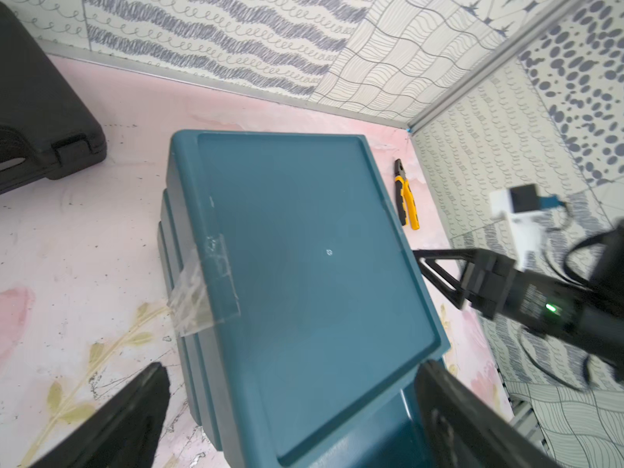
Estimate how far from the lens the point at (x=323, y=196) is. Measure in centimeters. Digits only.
21.7
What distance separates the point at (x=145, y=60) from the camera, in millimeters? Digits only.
403
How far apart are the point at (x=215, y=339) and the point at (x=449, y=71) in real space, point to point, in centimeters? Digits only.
78.3
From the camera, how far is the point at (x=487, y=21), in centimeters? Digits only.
55.9
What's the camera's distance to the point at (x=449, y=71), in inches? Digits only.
26.3
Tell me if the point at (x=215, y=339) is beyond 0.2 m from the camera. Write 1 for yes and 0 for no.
0
